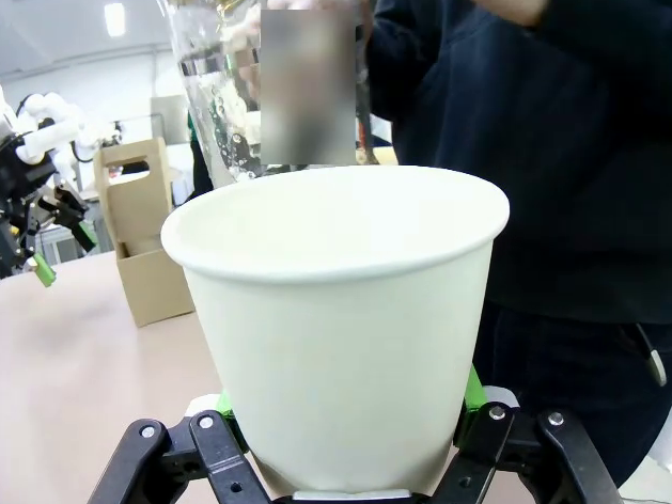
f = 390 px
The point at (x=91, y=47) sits 416 centimetres from the camera.
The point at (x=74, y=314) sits 48 centimetres from the camera.
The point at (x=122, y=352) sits 38 centimetres from the camera.
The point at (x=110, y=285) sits 58 centimetres from the camera.
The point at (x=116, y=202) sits 47 centimetres from the camera.
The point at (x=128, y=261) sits 42 centimetres from the camera.
